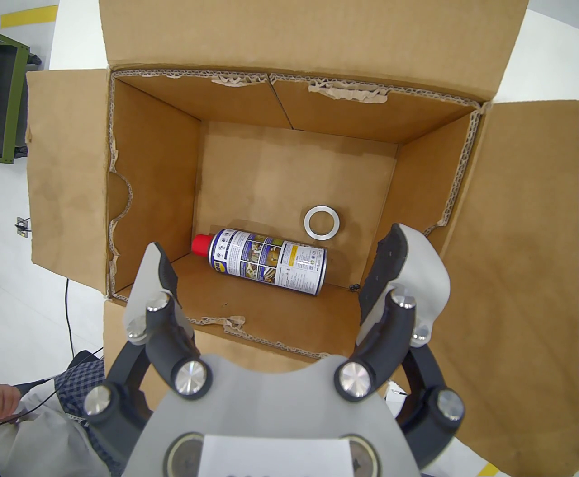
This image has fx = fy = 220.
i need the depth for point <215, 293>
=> 26.5 centimetres
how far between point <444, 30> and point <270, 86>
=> 11.9 centimetres
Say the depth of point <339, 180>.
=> 30.4 centimetres
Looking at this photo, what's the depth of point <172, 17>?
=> 14.7 centimetres
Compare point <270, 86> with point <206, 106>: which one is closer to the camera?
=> point <270, 86>
